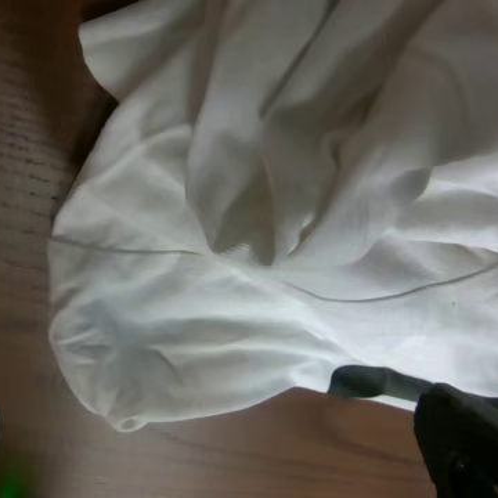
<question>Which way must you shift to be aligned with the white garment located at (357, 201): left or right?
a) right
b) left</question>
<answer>a</answer>
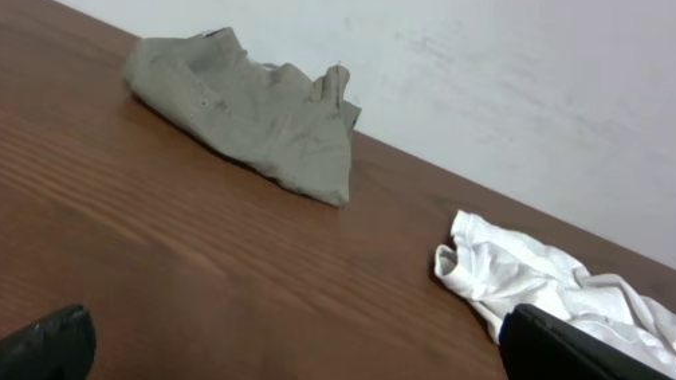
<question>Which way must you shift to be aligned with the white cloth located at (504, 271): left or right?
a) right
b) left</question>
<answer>a</answer>
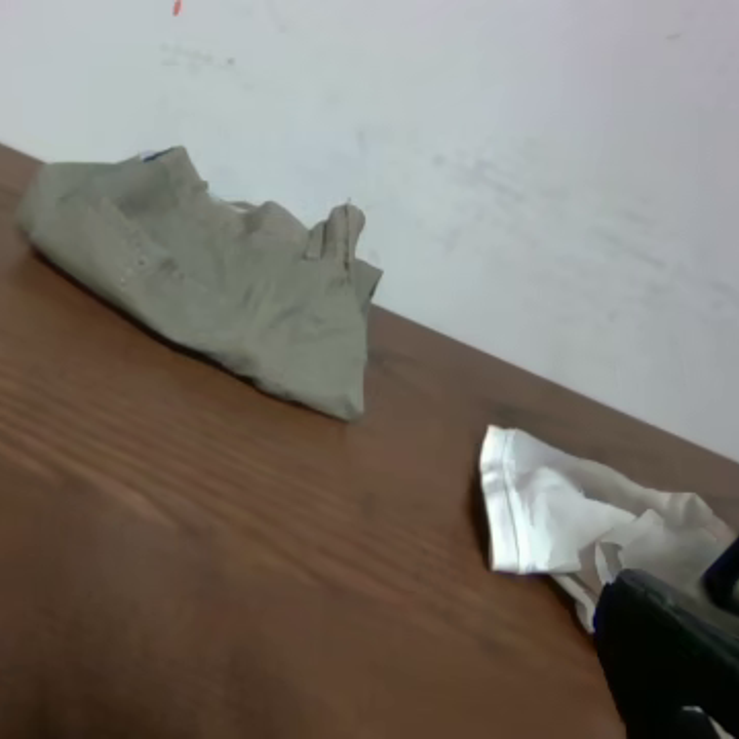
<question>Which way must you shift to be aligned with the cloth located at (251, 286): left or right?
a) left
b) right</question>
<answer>a</answer>
